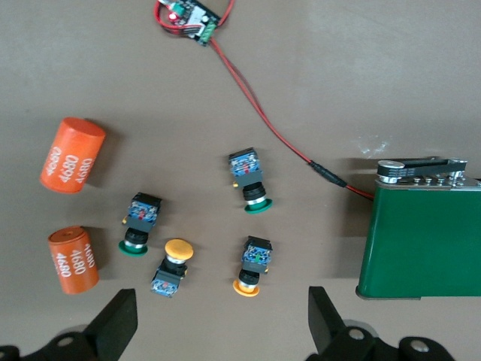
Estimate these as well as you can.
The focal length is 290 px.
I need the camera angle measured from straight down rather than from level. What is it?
Approx. 19°.

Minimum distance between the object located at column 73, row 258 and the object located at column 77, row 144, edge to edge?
Approx. 2.4 inches.

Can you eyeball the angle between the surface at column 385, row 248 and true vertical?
Approx. 88°.

